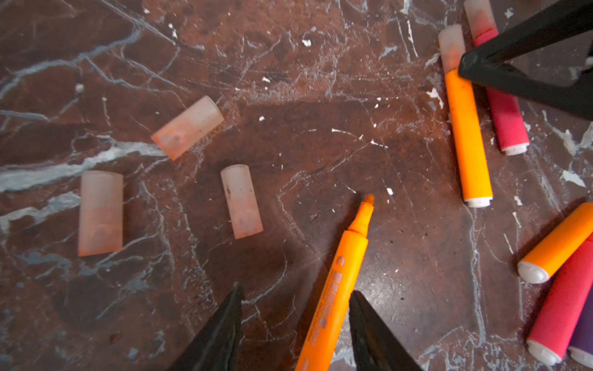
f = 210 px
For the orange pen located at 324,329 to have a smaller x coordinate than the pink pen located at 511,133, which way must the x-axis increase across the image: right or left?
Right
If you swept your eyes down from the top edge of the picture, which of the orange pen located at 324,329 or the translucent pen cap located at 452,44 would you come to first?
The translucent pen cap
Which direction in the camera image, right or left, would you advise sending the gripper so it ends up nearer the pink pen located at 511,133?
Right
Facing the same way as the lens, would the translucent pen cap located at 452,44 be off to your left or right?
Right
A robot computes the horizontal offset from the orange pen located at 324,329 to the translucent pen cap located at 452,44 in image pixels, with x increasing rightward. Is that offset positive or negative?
Positive
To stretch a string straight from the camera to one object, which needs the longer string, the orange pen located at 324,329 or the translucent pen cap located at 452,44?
The translucent pen cap
